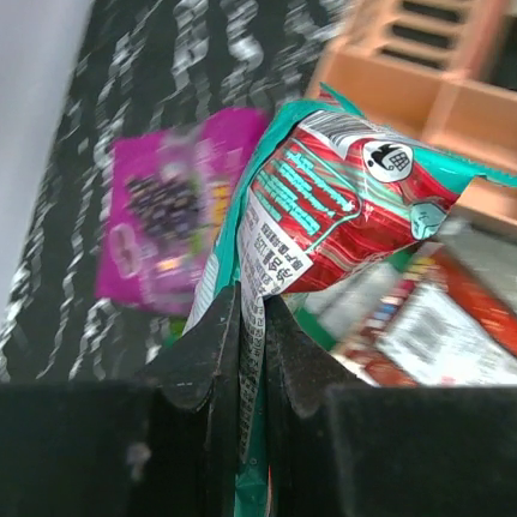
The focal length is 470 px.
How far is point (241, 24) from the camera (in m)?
0.436
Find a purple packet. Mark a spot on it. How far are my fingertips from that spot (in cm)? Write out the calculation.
Where the fingertips would meet: at (254, 298), depth ≈ 14.9 cm
Purple packet: at (167, 205), depth ≈ 34.0 cm
Ahead = object depth - fingertip depth = 34.0 - 14.9 = 19.1 cm
Right of the fingertips ≈ -6.5 cm
Down from the fingertips ≈ -4.2 cm
Total distance = √(ahead² + right² + down²) = √(19.1² + (-6.5)² + (-4.2)²) = 20.6 cm
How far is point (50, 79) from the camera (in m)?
0.471
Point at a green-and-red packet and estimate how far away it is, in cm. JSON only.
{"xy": [353, 187], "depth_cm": 10.7}
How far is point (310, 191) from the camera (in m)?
0.113
